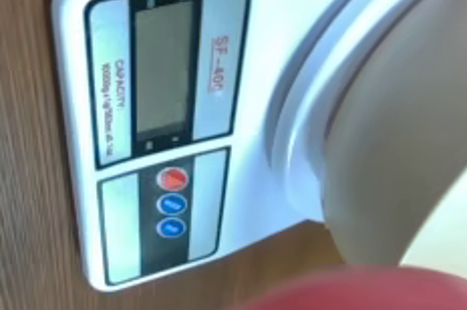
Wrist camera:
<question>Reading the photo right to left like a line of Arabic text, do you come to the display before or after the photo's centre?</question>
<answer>after</answer>
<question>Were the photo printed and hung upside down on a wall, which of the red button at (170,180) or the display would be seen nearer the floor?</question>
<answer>the display</answer>
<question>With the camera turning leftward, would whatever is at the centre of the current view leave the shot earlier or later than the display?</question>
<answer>earlier</answer>
